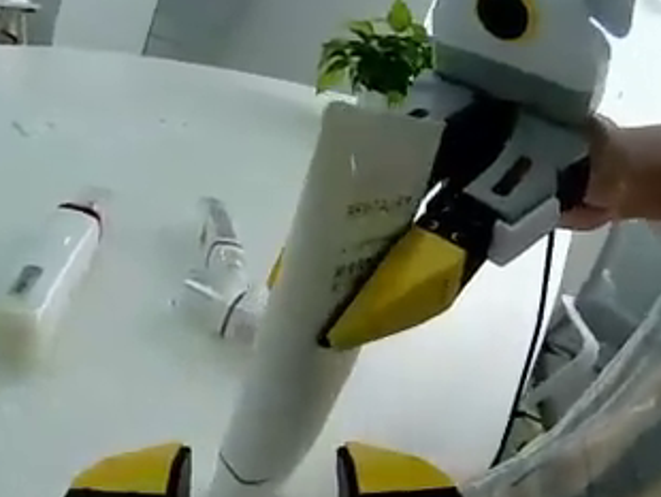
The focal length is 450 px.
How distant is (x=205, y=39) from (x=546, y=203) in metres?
3.371

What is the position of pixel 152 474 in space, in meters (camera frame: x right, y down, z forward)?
(-0.035, 0.047, 0.079)

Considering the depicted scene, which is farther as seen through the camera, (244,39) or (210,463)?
(244,39)

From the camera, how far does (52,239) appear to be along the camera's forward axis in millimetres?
241

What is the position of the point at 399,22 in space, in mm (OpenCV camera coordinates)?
(205, -600, 1096)

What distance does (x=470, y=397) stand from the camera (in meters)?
0.348

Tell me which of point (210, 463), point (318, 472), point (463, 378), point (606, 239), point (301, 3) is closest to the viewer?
point (210, 463)

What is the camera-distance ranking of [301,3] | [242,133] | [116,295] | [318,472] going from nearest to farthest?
[318,472], [116,295], [242,133], [301,3]

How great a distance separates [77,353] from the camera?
0.225m

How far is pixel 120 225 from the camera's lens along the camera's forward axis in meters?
0.355

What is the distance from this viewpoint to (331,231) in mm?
119

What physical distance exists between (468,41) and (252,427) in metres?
0.174

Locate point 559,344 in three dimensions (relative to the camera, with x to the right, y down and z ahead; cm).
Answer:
(55.9, 22.7, 97.0)

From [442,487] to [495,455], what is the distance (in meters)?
0.258

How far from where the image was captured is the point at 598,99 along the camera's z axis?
0.531 feet

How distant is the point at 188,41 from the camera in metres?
3.064

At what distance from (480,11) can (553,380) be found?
0.926 metres

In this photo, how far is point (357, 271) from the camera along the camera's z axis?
133 millimetres

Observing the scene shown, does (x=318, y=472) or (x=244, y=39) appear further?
(x=244, y=39)

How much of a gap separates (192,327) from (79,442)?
12.2 cm

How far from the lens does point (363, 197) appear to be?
12.1 centimetres

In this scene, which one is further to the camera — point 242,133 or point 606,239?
point 606,239

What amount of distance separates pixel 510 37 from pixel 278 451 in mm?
184
